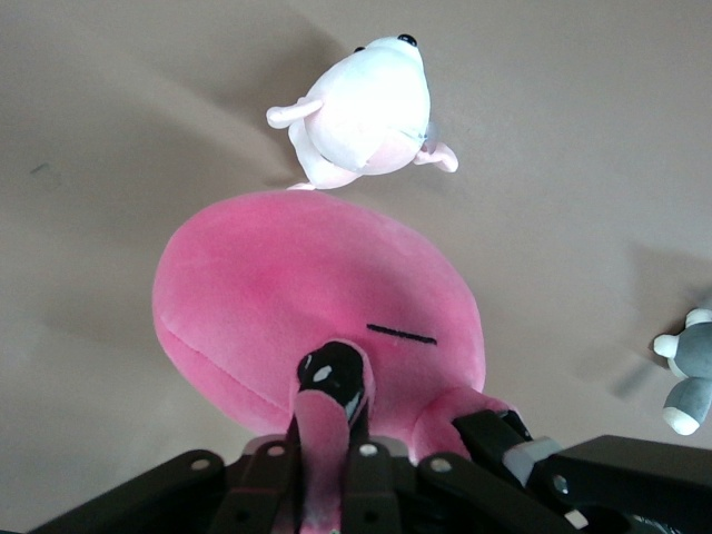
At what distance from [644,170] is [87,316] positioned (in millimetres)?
745

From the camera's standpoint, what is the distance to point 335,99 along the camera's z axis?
32.2 centimetres

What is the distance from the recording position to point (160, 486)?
0.102 meters

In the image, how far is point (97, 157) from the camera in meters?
0.432

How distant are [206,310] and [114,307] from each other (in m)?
0.385

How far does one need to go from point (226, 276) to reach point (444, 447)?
0.374 feet

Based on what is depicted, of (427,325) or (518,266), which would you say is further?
(518,266)

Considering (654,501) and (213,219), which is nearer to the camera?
(654,501)

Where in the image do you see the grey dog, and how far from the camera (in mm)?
[692,373], 712 mm

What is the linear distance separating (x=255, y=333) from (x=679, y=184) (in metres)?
0.688

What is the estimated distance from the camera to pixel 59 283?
1.556ft

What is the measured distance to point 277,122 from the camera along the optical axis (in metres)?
0.316

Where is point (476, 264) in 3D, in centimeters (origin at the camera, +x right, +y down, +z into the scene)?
(16.1, -1.0, 59.3)

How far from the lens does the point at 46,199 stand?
437 mm

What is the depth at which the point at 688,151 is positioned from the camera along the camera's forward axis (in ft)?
1.964

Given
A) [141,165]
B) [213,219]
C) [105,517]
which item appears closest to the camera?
[105,517]

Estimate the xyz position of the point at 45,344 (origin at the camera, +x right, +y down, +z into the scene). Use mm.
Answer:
(-367, 85, 499)

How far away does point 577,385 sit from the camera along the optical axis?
74.7 centimetres
